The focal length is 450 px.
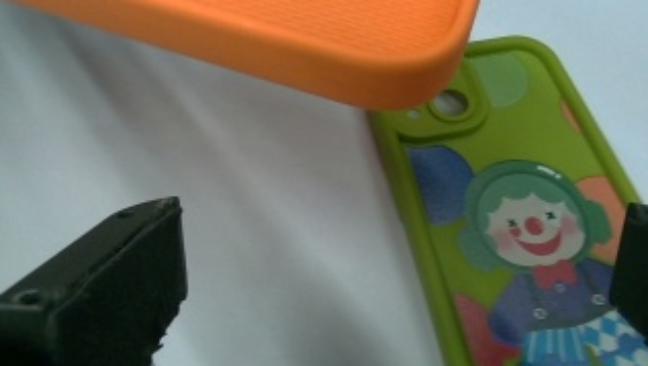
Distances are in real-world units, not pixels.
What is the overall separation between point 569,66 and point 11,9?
0.251 metres

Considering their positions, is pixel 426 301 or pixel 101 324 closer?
pixel 101 324

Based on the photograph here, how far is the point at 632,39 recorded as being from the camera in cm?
18.0

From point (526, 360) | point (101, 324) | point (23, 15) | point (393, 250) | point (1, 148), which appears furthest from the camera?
point (23, 15)

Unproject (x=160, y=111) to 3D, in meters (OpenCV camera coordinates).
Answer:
(-0.064, -0.028, 0.178)

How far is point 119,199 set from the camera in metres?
0.161

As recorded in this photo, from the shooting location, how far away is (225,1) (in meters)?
0.095

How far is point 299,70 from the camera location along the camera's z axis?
0.239ft

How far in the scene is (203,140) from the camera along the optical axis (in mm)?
170

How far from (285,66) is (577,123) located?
0.121 m

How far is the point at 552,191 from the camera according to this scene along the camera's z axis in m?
0.138

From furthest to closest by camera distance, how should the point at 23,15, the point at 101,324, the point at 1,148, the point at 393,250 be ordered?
the point at 23,15 → the point at 1,148 → the point at 393,250 → the point at 101,324

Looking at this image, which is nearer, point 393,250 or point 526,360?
point 526,360

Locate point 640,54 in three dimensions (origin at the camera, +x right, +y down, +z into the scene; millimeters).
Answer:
(133, -54, 176)

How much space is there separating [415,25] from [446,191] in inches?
2.70

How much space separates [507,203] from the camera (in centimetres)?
13.7

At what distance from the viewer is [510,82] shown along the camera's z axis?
0.160 m

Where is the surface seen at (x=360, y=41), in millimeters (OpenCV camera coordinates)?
(7, -27, 83)

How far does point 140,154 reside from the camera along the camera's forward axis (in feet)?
0.556

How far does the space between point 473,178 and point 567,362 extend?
59mm

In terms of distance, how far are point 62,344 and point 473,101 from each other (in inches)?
5.51

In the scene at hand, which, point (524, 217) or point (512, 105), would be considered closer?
point (524, 217)

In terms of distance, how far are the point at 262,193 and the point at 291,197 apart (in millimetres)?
10
